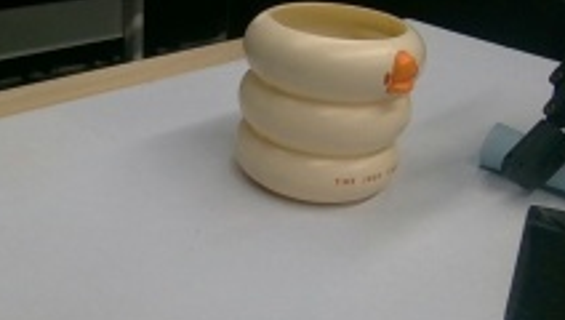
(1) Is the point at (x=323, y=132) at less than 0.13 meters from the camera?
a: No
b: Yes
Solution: a
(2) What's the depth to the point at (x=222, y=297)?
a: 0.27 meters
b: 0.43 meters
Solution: a
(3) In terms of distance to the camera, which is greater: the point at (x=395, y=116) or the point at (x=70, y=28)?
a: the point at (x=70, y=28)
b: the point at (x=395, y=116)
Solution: a
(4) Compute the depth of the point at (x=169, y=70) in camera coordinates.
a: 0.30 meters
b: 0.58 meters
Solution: b
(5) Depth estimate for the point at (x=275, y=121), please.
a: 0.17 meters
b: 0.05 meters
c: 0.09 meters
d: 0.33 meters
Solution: d
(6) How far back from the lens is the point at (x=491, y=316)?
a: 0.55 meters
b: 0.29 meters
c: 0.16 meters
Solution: b
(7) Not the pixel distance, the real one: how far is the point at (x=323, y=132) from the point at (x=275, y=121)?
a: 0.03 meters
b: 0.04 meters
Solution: a
